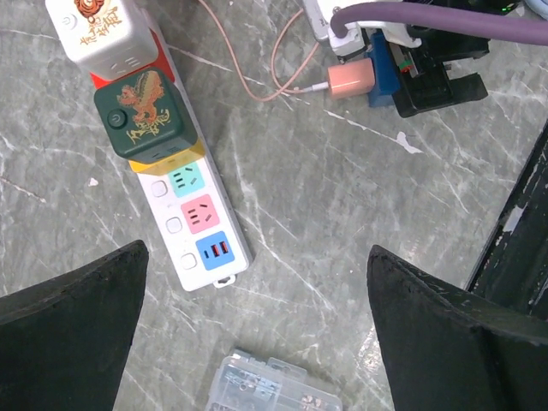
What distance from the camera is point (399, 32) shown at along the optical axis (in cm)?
26.9

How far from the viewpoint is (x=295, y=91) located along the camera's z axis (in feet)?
1.335

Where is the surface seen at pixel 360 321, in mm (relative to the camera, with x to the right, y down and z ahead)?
(97, 130, 412)

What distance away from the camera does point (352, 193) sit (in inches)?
16.02

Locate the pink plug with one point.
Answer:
(351, 79)

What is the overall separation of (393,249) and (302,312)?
4.83 inches

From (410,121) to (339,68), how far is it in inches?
4.29

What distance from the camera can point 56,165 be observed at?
0.438m

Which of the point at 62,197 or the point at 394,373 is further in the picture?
the point at 62,197

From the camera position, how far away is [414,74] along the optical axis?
0.925ft

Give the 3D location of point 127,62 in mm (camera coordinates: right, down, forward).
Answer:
(-124, -120, 309)

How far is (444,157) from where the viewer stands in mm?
396

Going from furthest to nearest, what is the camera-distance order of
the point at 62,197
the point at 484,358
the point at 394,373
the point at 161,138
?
the point at 62,197 > the point at 161,138 > the point at 394,373 > the point at 484,358

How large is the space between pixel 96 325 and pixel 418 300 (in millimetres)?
89

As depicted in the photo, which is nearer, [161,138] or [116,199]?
[161,138]

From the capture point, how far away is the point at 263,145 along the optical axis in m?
0.414

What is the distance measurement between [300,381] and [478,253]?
235 mm

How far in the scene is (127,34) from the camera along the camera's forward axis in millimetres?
276
